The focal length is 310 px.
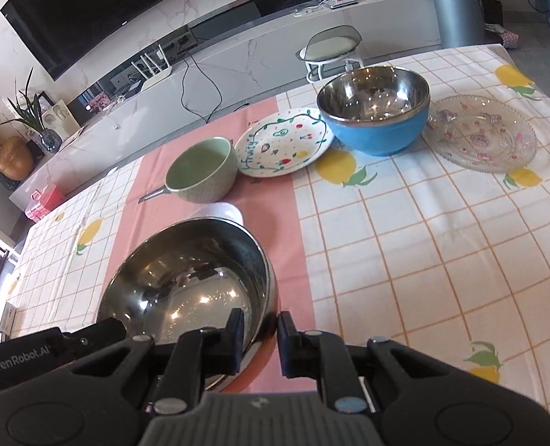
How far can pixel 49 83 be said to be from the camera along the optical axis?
1396mm

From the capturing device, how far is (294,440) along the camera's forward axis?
0.04m

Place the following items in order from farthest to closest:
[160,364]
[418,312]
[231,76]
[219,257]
[231,76] > [418,312] > [219,257] > [160,364]

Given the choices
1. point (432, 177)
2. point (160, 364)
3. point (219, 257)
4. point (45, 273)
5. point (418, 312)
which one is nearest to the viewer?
point (160, 364)

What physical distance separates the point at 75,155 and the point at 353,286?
6.305 feet

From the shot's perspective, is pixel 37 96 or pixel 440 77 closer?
pixel 440 77

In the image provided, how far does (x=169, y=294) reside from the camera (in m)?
0.19

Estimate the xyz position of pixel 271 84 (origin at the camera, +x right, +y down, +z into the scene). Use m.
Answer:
(-0.010, -0.685, 1.404)

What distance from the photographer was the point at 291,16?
4.220 feet

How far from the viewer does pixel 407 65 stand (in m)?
0.43

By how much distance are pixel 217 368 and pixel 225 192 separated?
0.29 meters

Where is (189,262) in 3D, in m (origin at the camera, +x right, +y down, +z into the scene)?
(-0.054, 0.025, 0.190)

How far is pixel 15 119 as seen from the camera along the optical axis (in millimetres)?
1402

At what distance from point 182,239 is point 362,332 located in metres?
0.15

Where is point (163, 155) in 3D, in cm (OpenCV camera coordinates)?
(-20.5, -12.8, 53.6)

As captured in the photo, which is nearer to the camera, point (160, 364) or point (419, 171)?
point (160, 364)

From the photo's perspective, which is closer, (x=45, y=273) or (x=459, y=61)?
(x=459, y=61)

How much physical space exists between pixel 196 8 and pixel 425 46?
116.4 centimetres

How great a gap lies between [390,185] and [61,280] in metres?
0.52

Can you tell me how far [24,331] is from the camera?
0.39 m

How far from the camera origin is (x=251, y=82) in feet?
4.58

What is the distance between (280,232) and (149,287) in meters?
0.16

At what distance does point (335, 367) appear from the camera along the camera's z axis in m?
0.07
